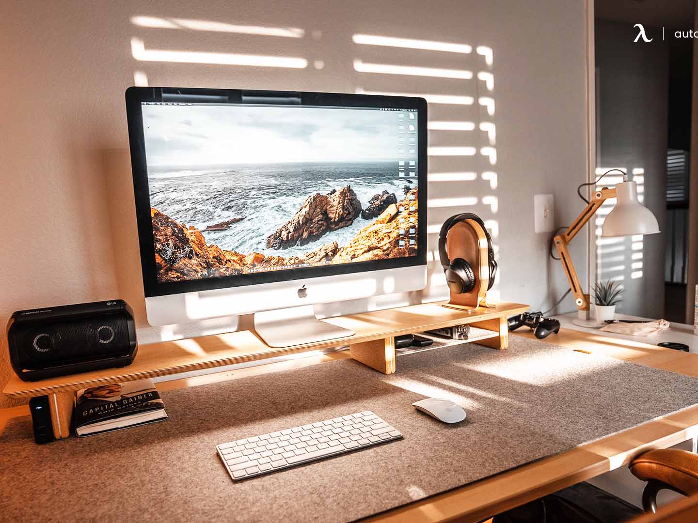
(1) Compute the norm of the vector from the black electronic device at <71, 339> to the monitor stand at <295, 328>. I need it in metres.
Solution: 0.45
(2) Let me know the length of the white keyboard. I need it in metres.
Solution: 0.28
(3) Work out how far the white keyboard at <303, 444> is from the imac computer at <277, 205>. I need it in metres.
Solution: 0.48
(4) How long would the black electronic device at <71, 339> be if I held it up to a ruler (metres)?
Solution: 0.22
(5) Measure longest side of the monitor stand at <295, 328>. I need it in metres.
Solution: 0.21
(6) The imac computer width (metres)?
Solution: 0.58
(7) Estimate depth: the white keyboard. I need it in metres.
Solution: 0.95
